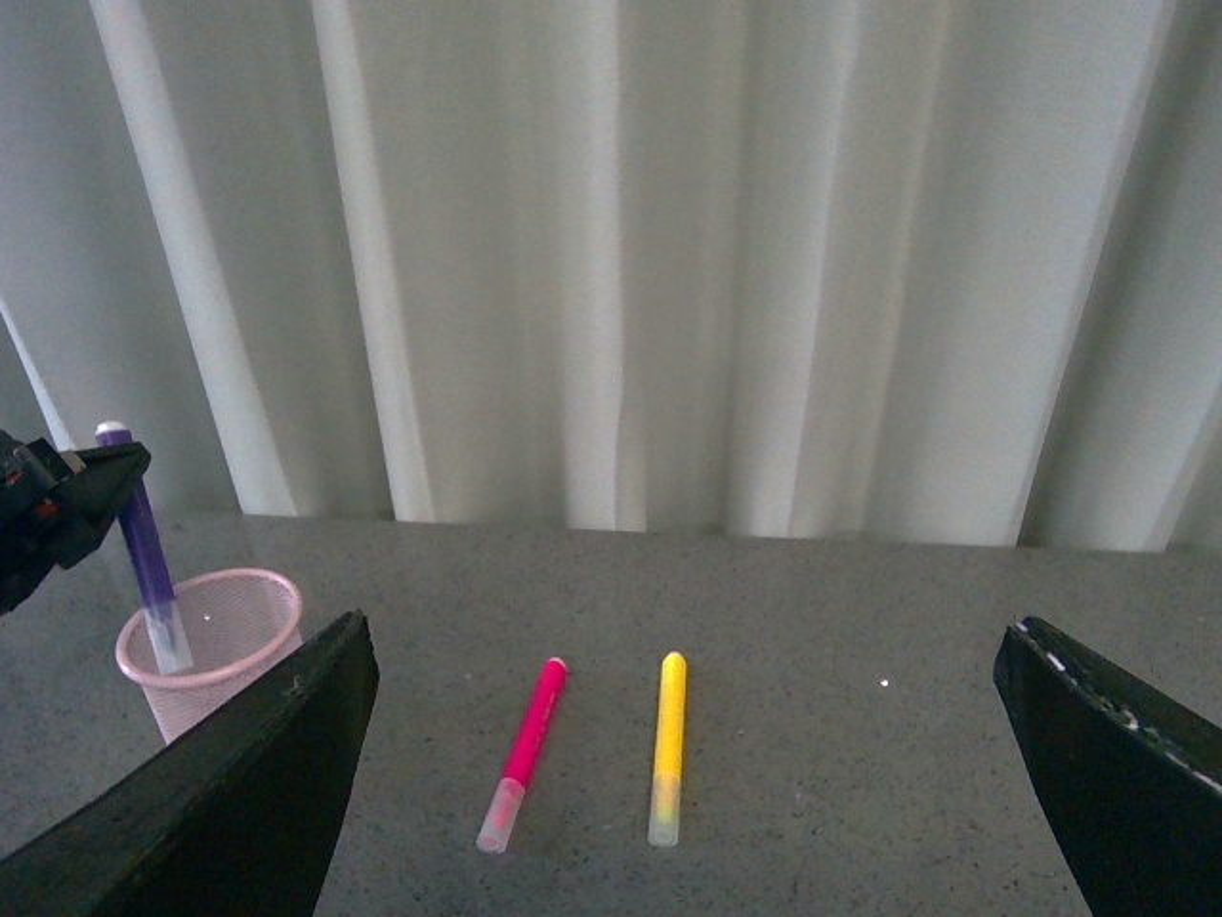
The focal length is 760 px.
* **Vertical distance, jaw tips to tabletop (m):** 0.29
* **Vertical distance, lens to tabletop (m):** 0.36
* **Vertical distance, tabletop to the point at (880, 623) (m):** 0.00
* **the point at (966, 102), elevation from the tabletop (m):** 0.33
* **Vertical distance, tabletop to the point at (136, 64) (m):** 0.36
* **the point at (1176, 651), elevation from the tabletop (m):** 0.00
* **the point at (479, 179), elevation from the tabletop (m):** 0.28
